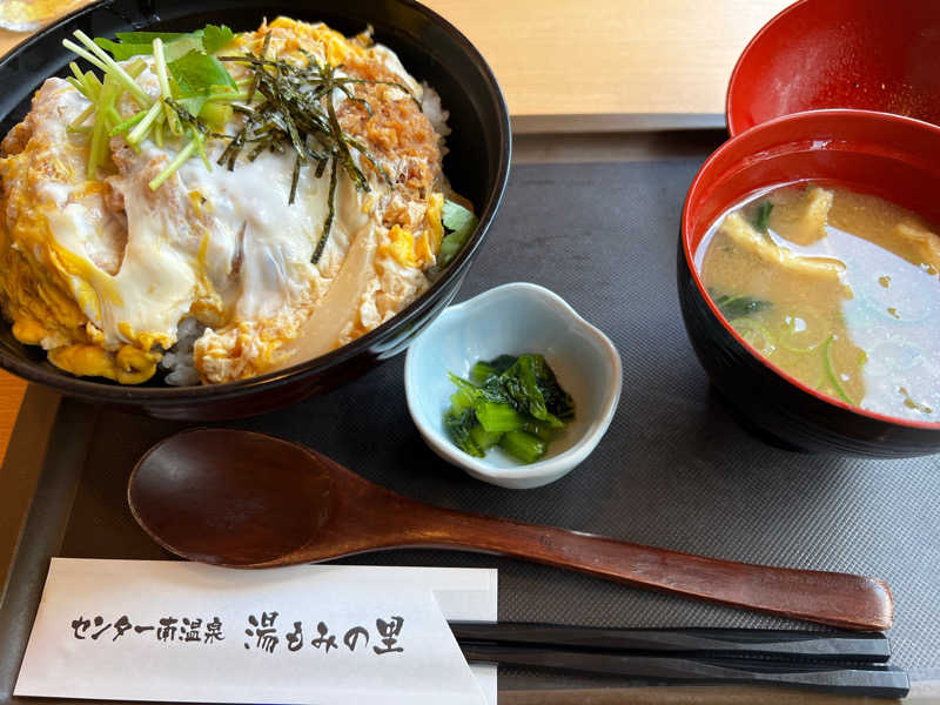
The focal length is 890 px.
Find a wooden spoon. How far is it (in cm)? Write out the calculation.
Position in the image: (362, 517)
Opposite edges: (133, 482), (891, 605)
Size in the image = √((891 − 133)² + (605 − 482)²) = 768 px
Physical size ≈ 19.8 cm
Distance = focal length × physical size ÷ size in the image = 890 × 19.8 ÷ 768 = 22.9 cm
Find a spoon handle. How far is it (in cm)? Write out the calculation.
Position in the image: (678, 571)
Opposite edges: (417, 532), (893, 610)
Size in the image = √((893 − 417)² + (610 − 532)²) = 482 px
Physical size ≈ 12.2 cm
Distance = focal length × physical size ÷ size in the image = 890 × 12.2 ÷ 482 = 22.5 cm
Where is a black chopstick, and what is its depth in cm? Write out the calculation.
Position in the image: (686, 639)
Opposite edges: (454, 632), (887, 650)
Size in the image = √((887 − 454)² + (650 − 632)²) = 433 px
Physical size ≈ 10.6 cm
Distance = focal length × physical size ÷ size in the image = 890 × 10.6 ÷ 433 = 21.8 cm
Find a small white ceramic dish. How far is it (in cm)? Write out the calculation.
Position in the image: (515, 336)
Opposite edges: (407, 357), (618, 393)
Size in the image = √((618 − 407)² + (393 − 357)²) = 214 px
Physical size ≈ 6.1 cm
Distance = focal length × physical size ÷ size in the image = 890 × 6.1 ÷ 214 = 25.4 cm
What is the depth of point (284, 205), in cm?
22.9
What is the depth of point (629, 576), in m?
0.223
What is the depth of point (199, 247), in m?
0.223
